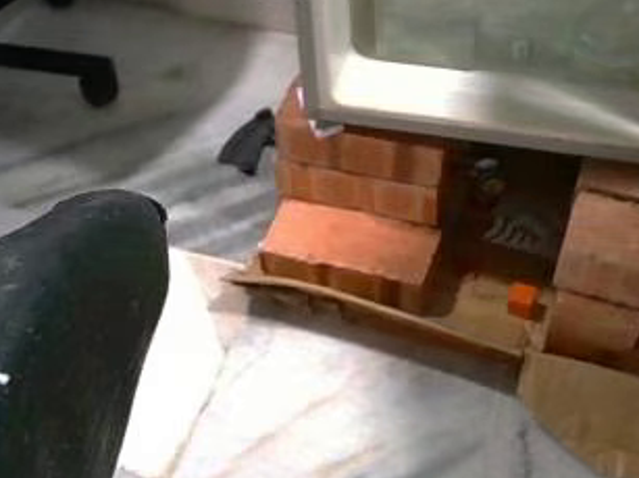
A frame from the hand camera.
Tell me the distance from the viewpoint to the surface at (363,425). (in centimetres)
88.5
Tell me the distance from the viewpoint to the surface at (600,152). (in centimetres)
83.6
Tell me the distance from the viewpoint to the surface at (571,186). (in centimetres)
103.6
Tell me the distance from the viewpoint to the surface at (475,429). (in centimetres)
87.1
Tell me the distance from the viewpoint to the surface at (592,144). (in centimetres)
83.1
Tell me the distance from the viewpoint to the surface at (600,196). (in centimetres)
83.1
